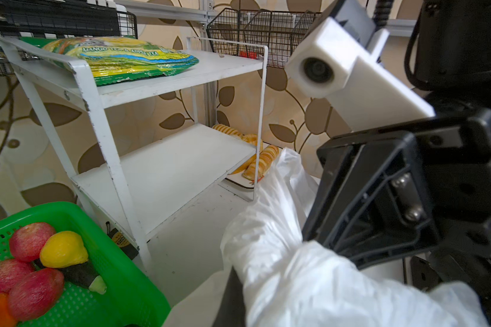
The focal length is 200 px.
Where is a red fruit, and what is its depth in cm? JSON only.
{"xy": [35, 295], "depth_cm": 28.6}
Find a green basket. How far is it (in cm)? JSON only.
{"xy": [131, 303], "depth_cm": 28.4}
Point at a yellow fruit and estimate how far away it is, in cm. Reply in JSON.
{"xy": [62, 253], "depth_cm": 31.5}
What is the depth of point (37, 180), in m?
0.44
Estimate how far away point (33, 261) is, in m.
0.34
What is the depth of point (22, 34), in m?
0.26
